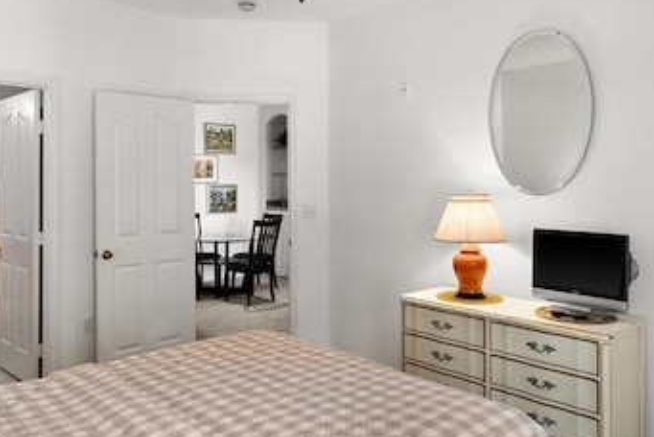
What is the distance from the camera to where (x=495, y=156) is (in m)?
3.55

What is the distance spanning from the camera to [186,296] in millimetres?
4455

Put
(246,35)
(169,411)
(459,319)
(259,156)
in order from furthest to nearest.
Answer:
(259,156)
(246,35)
(459,319)
(169,411)

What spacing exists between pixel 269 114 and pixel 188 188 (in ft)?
12.4

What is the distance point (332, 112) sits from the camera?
4.62 metres

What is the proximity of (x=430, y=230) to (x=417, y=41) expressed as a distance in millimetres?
1224

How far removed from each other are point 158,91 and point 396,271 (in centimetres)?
207

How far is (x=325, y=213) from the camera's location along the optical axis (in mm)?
4666

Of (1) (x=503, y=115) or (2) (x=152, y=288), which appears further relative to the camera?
(2) (x=152, y=288)

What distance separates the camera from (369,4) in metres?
4.15

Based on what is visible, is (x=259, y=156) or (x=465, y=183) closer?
(x=465, y=183)

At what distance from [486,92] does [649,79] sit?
90 centimetres

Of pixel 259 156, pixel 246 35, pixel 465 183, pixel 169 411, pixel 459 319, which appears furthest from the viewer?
pixel 259 156

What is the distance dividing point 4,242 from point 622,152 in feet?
12.9

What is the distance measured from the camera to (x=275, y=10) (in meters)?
4.23

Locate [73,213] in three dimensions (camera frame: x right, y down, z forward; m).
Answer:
(-1.64, -0.04, 3.95)

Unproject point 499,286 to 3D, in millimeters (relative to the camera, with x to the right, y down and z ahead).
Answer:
(963, 374, 3563)

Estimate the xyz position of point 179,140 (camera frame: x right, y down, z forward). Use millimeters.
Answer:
(-1054, -557, 4345)

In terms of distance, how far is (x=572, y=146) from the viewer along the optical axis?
3201 mm

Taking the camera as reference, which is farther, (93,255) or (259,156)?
(259,156)

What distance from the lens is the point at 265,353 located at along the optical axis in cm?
248

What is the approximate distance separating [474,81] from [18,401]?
288 cm

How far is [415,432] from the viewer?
1723 mm
